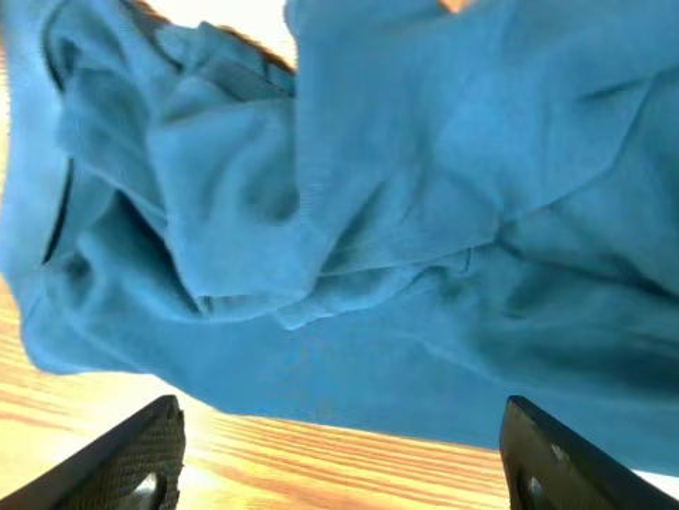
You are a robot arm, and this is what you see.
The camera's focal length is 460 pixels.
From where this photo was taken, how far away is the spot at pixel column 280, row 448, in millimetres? 341 millimetres.
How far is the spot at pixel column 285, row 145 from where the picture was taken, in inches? 7.3 inches.
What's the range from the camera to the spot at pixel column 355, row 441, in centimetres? 33.2 centimetres.
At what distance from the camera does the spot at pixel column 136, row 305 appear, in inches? 9.4 inches.
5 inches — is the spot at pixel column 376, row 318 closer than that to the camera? No.
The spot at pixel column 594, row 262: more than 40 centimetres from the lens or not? No.
